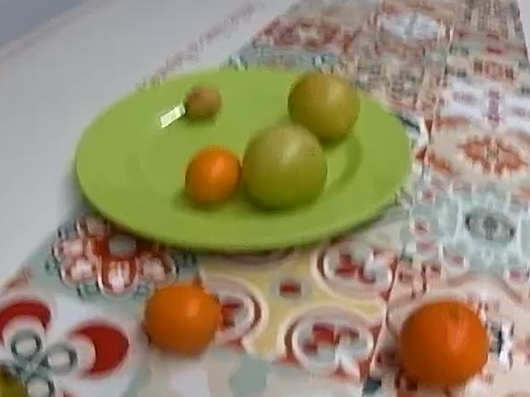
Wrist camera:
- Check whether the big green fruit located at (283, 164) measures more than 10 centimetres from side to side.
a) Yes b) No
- b
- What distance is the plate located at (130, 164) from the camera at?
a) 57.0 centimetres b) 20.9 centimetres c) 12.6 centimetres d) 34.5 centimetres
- d
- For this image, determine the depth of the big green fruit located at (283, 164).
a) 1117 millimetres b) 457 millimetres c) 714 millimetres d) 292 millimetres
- d
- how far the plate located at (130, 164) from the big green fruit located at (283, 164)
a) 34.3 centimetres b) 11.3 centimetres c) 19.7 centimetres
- b
